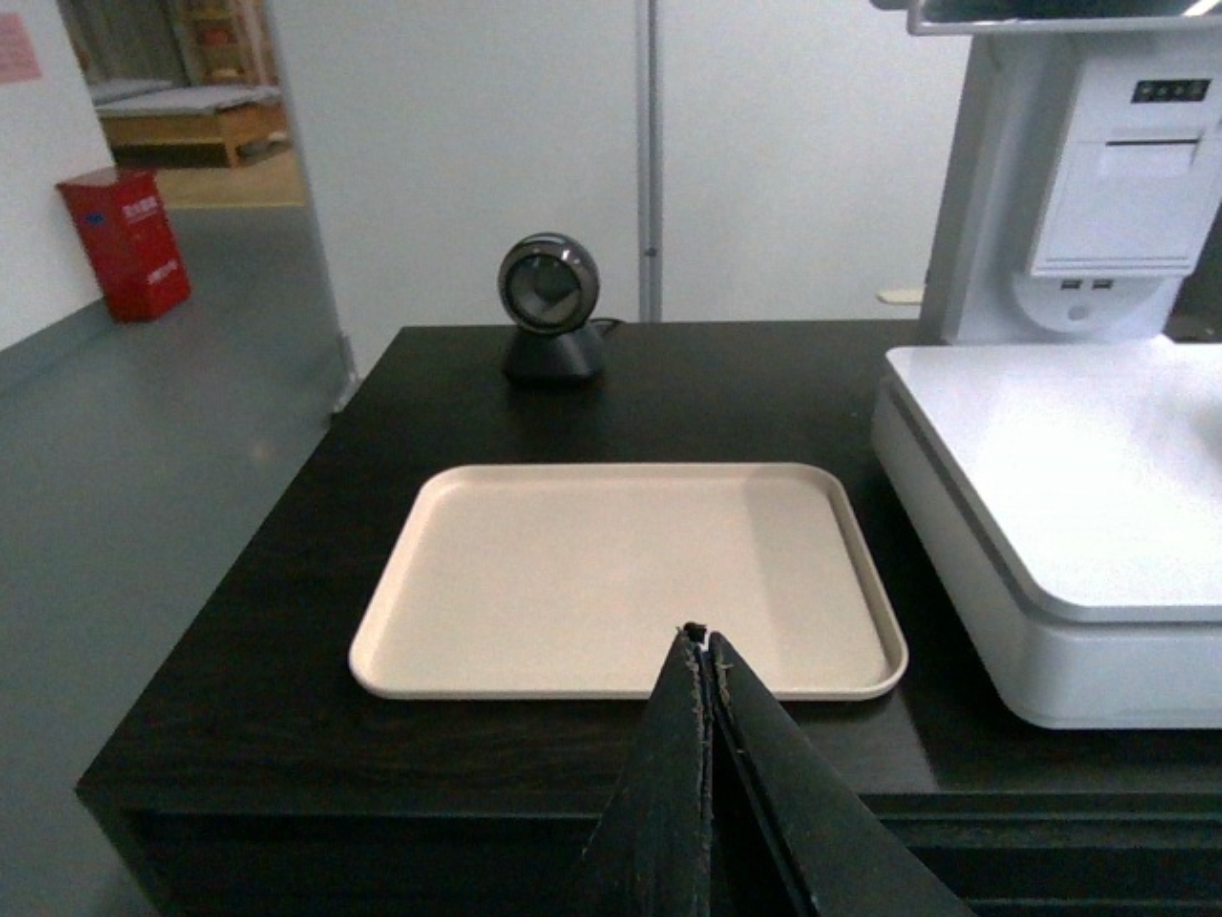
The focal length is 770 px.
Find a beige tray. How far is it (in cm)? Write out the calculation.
Pixel: (541, 581)
Edges: (380, 581), (879, 581)
Apparent size = 879 - 380 = 499 px
Actual size ~ 30.0 cm
Depth = focal length * actual size / apparent size = 770 * 30.0 / 499 = 46.3 cm
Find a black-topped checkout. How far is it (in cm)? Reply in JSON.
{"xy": [256, 788], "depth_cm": 36.1}
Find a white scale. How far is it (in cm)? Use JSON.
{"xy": [1072, 176], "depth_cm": 53.4}
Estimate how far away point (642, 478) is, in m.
0.578
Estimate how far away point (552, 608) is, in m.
0.463
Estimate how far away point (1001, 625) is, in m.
0.367
